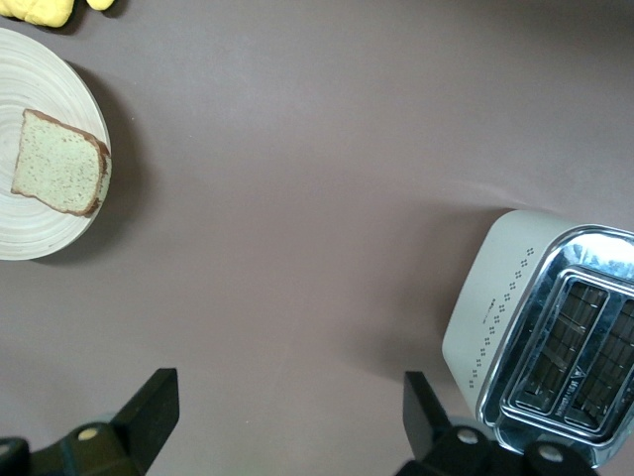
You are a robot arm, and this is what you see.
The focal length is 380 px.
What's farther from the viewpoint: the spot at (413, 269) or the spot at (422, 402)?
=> In terms of distance to the camera, between the spot at (413, 269) and the spot at (422, 402) the larger belongs to the spot at (413, 269).
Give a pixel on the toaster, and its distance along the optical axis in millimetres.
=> (541, 343), 372 millimetres
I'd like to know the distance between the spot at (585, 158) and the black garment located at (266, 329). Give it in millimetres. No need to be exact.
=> This image doesn't seem to have a black garment in it.
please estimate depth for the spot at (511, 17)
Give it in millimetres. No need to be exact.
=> Seen from the camera, the spot at (511, 17) lies at a depth of 485 millimetres.
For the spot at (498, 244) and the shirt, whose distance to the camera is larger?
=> No shirt in view, so I can't say.
